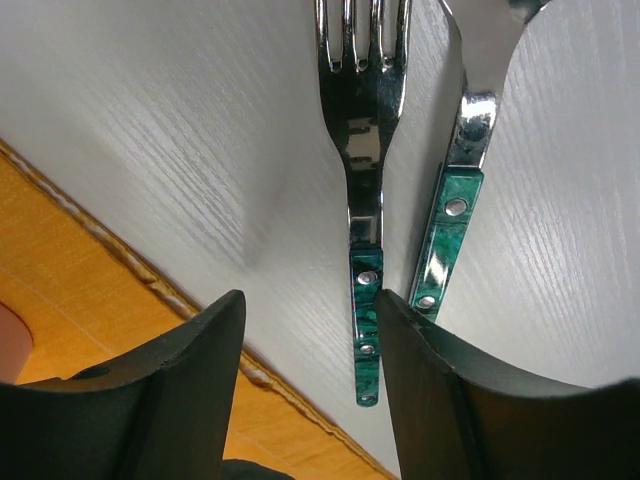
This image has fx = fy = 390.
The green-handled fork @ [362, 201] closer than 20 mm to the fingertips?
No

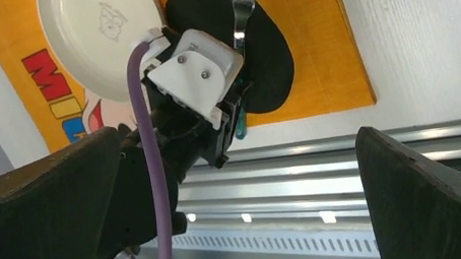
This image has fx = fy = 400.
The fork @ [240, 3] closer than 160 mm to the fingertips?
No

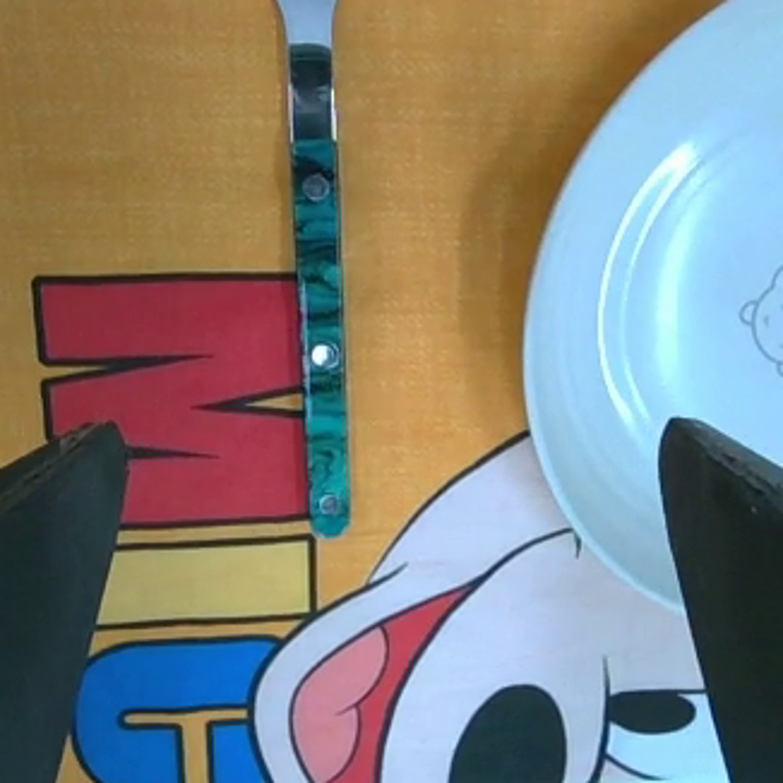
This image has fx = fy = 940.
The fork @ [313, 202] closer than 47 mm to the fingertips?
No

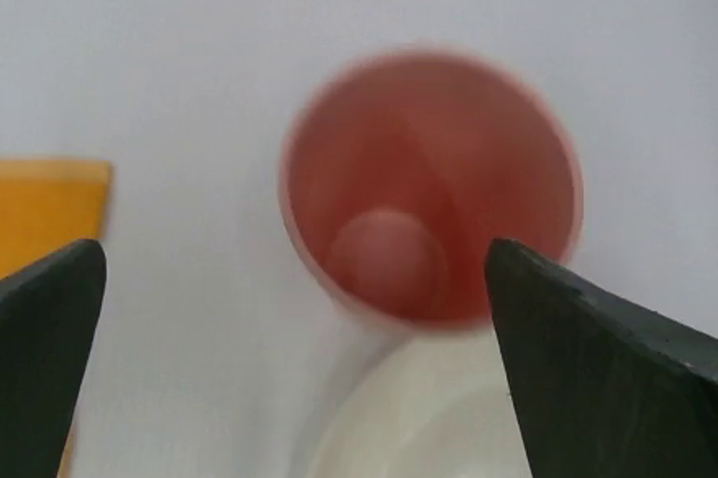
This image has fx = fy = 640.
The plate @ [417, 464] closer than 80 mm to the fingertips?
No

